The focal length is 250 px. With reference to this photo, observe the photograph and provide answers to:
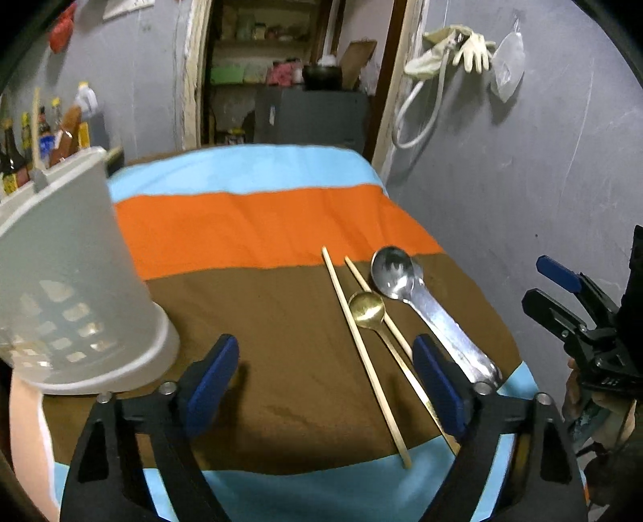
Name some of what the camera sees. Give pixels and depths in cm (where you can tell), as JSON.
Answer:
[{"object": "small brass spoon", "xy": [367, 308], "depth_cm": 17.8}, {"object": "white slotted utensil holder", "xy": [77, 288]}, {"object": "steel spoons", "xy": [422, 306], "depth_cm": 19.9}, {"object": "striped cloth", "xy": [261, 225], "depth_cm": 25.4}]

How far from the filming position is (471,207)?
0.693 m

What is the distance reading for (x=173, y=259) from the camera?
0.646 feet

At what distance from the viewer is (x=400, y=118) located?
0.662 m

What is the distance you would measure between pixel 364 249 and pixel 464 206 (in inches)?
26.18

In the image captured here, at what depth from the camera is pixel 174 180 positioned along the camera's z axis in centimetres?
29.0

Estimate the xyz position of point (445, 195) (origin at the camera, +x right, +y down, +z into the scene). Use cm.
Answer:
(44.5, -27.5, 78.7)

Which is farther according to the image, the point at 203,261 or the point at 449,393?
the point at 203,261

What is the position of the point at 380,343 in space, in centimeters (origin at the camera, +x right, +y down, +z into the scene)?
(4.1, 5.2, 16.8)

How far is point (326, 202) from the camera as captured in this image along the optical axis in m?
0.308

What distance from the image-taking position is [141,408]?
0.054 meters

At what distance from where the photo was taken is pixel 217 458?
0.302 feet

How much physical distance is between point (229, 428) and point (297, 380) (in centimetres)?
5.1

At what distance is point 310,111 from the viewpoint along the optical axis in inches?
38.50

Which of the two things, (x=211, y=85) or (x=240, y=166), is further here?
(x=211, y=85)

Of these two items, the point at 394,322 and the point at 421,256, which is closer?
the point at 394,322

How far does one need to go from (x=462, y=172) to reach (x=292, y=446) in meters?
0.874

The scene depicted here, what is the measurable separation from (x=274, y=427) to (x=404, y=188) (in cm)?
105.2
